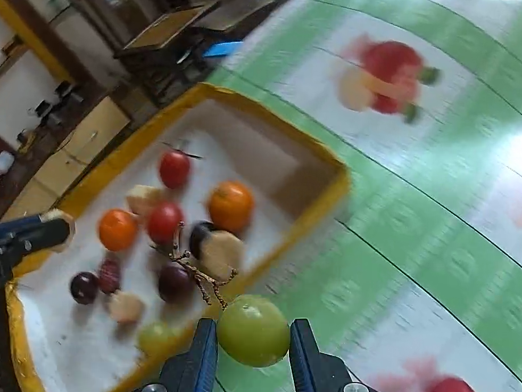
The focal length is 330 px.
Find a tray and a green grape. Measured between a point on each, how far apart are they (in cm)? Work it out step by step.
Tray: at (74, 359), depth ≈ 25.1 cm
Green grape: at (254, 335), depth ≈ 11.1 cm
Gap across the image ≈ 17.2 cm
Depth gap = 25.1 - 11.1 = 14.0 cm
Total distance = sqrt(gap across the image^2 + depth gap^2) = sqrt(17.2^2 + 14.0^2) = 22.2 cm
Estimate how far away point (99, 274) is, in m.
0.257
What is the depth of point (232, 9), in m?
1.108
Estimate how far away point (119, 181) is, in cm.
30.4
